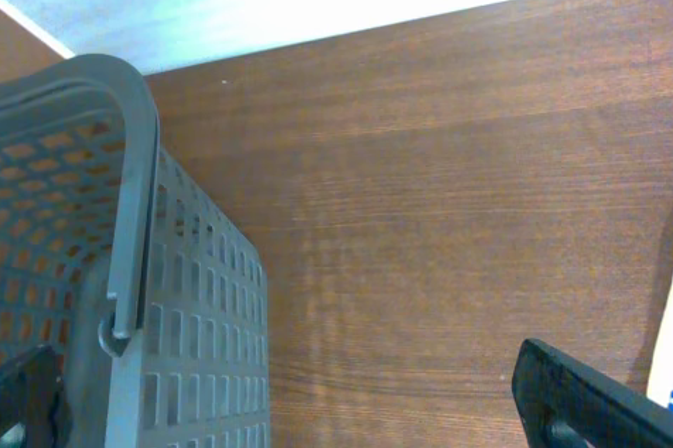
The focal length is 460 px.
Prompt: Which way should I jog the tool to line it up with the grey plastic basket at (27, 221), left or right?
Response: left

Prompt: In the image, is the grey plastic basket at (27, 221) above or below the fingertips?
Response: above

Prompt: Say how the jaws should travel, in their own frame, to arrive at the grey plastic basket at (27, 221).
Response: left: 25.1 cm / down: 13.2 cm / forward: 31.1 cm

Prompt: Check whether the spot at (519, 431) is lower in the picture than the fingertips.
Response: yes

